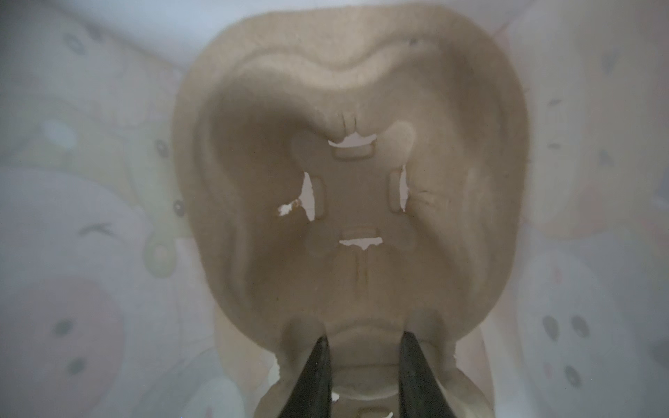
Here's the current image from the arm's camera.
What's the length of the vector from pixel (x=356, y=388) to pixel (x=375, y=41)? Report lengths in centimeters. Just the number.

9.8

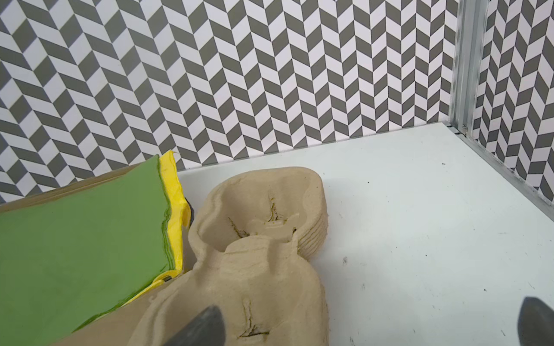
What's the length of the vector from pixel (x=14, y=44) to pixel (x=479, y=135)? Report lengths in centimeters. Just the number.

66.5

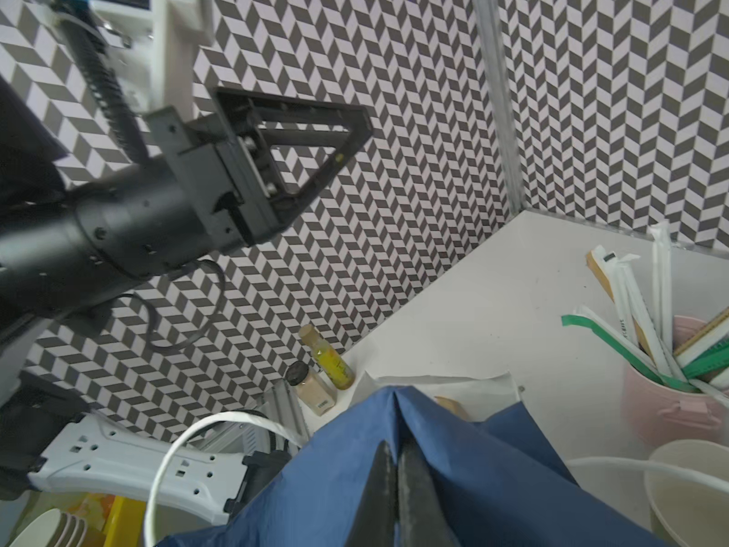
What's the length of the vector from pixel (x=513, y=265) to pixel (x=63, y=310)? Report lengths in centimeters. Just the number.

68.6

